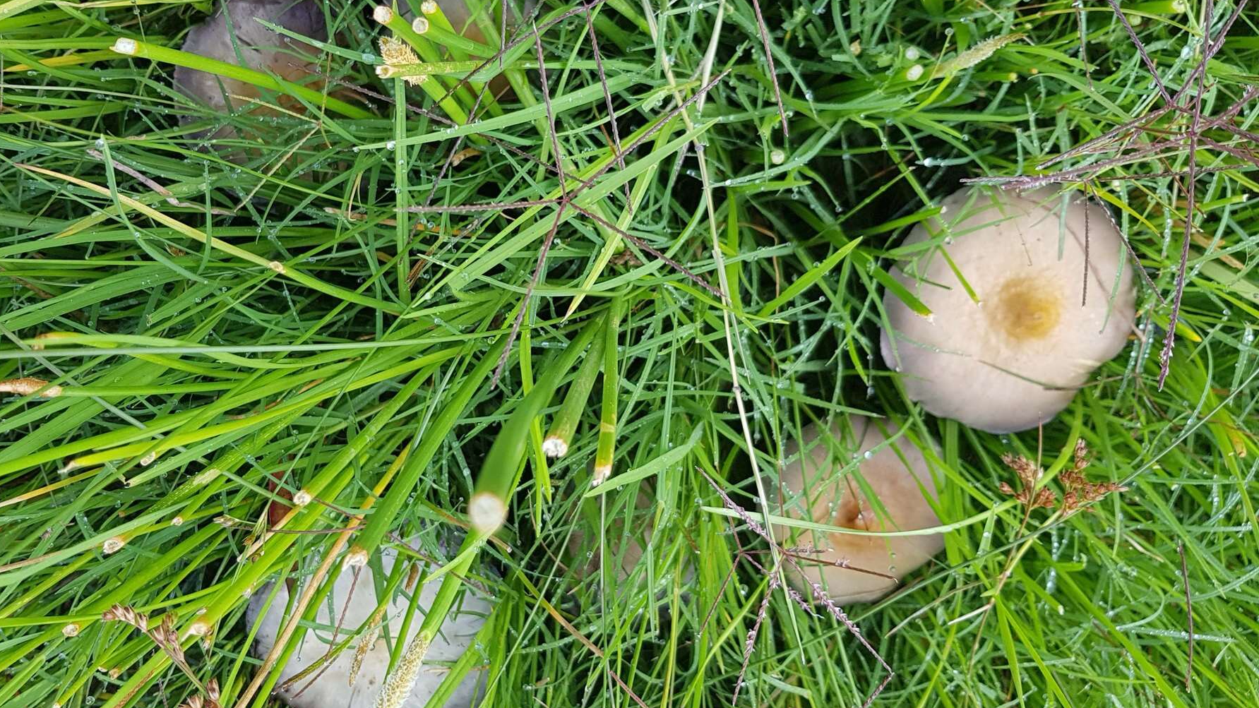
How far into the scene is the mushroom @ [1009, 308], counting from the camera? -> About 32.4cm.
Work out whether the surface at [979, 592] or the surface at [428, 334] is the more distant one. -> The surface at [979, 592], it's more distant.
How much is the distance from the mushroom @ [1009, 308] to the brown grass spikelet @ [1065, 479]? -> Best guess: 4.9cm.
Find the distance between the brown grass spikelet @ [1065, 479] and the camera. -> Roughly 32.5cm from the viewpoint.
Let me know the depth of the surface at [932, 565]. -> The surface at [932, 565] sits about 36.2cm away.
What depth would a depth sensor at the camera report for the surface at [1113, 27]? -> The depth is 31.8cm.
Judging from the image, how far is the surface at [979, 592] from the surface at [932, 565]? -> Straight line: 1.5cm.
